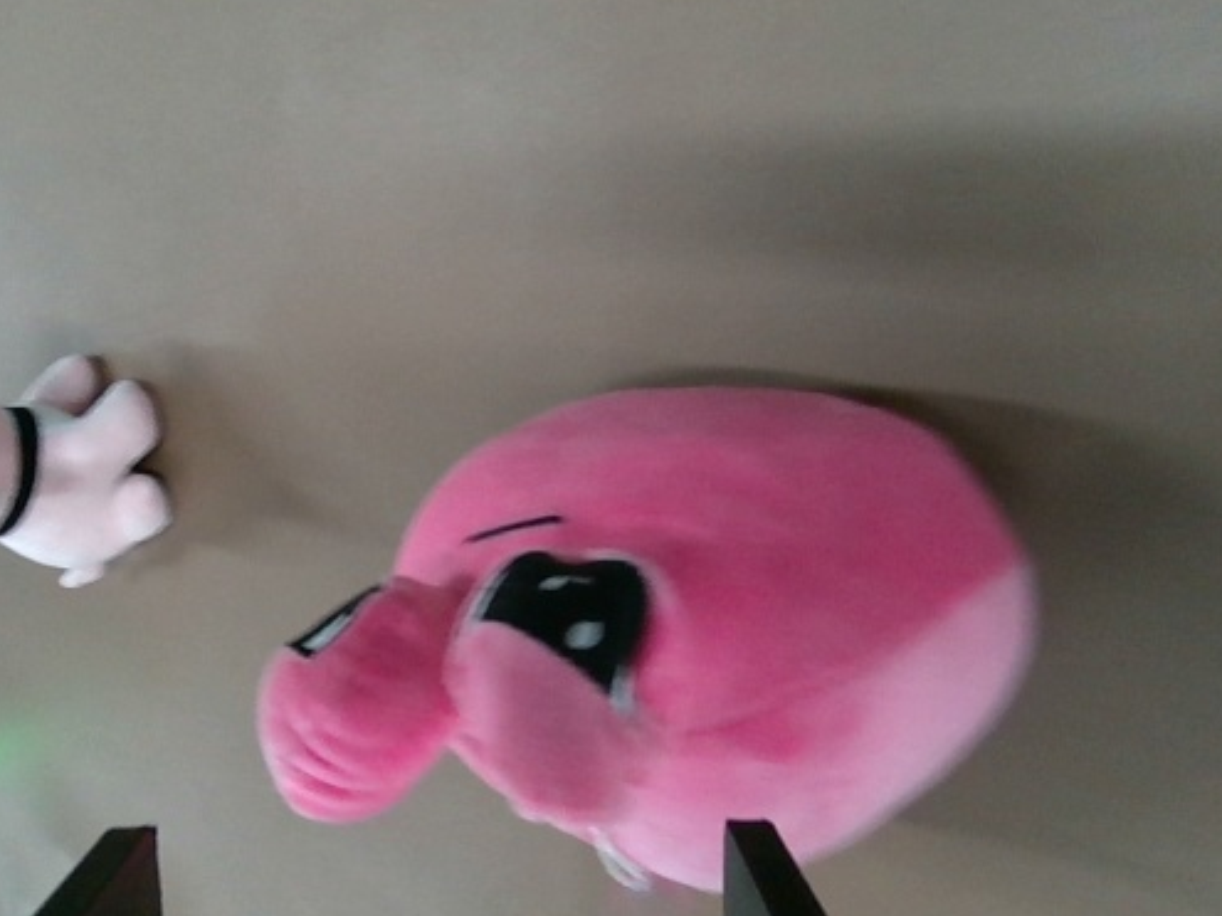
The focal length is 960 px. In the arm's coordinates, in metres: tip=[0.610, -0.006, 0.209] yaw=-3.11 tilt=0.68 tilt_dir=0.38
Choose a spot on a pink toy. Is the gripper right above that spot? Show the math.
Pink toy: pixel (719, 623)
Spot straight below the gripper: (544, 751)
Offset right in the picture ≈ 0.018 m
Offset up in the picture ≈ 0.016 m
Picture right, in the arm's axes = (cos(yaw), sin(yaw)) = (cos(-3.11), sin(-3.11)) = (-1.000, -0.032)
Picture up, in the arm's axes = (-sin(yaw), cos(yaw)) = (0.032, -1.000)
Move = offset right × picture right + offset up × picture up = 0.018 × (-1.000, -0.032) + 0.016 × (0.032, -1.000) = (-0.017, -0.017) m
Target = tip + move = (0.610, -0.006) + (-0.017, -0.017) = (0.593, -0.023) m
Length of the move = √((-0.017)² + (-0.017)²) = 0.024 m
Lined up (within 0.02 m)? 0.024 ≥ 0.02, so no
